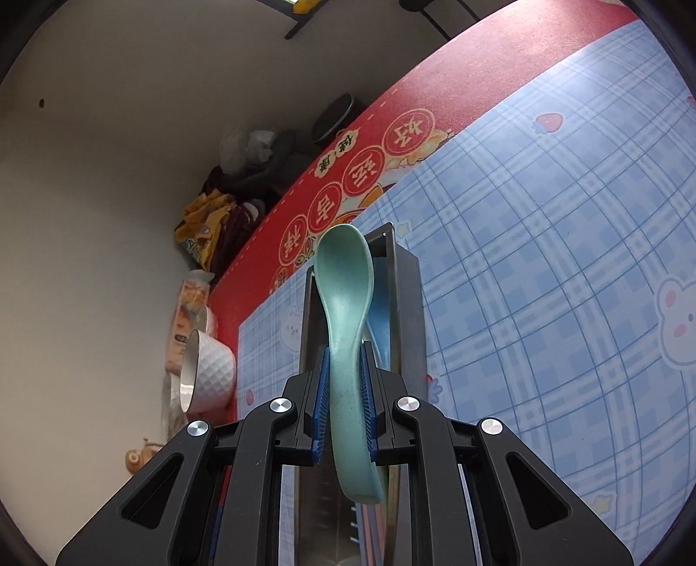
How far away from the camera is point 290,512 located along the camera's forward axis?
21.0 centimetres

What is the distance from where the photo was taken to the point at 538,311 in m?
0.121

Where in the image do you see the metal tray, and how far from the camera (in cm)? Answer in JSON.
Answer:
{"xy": [409, 313], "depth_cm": 16.1}

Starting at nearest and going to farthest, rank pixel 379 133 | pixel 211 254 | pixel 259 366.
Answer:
pixel 379 133 < pixel 259 366 < pixel 211 254

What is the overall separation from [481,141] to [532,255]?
11.5 cm

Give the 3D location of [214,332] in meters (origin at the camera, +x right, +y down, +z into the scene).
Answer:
(-0.271, 0.091, 0.516)

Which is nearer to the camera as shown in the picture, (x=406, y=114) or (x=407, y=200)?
(x=407, y=200)

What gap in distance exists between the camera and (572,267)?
0.109 meters

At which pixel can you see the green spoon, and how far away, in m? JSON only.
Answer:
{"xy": [346, 305], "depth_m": 0.139}

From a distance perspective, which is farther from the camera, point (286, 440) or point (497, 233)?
point (497, 233)

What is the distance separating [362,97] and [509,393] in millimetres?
1132

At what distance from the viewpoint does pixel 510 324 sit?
13.3 centimetres

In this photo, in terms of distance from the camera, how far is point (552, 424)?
9.4 centimetres

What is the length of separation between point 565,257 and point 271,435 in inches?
6.52

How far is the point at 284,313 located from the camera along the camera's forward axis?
0.332 metres

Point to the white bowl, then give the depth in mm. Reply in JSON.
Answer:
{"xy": [209, 369], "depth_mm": 358}

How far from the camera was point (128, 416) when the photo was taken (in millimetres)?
497

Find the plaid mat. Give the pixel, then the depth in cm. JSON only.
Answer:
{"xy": [543, 283], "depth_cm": 12.2}

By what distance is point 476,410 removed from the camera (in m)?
0.131

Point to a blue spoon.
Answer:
(381, 322)

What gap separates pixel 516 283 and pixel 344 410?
0.396ft

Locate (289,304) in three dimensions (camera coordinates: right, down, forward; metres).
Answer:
(-0.067, 0.019, 0.331)
